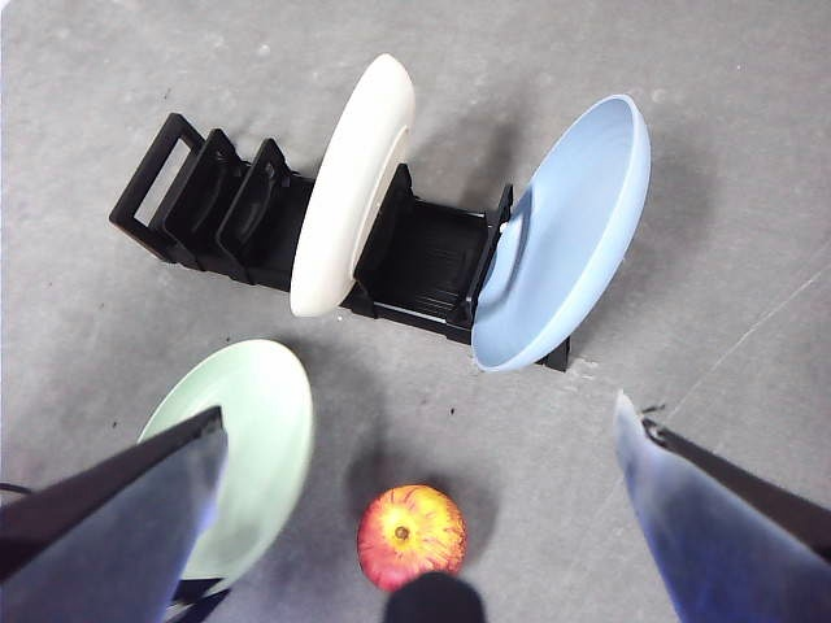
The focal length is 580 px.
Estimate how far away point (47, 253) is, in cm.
60.4
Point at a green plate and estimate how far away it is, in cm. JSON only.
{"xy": [240, 448], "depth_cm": 48.0}
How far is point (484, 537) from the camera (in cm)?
8.6
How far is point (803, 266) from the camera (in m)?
0.450
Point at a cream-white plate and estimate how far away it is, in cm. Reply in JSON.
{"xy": [353, 182], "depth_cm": 32.8}
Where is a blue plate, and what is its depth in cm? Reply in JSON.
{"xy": [565, 234], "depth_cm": 41.0}
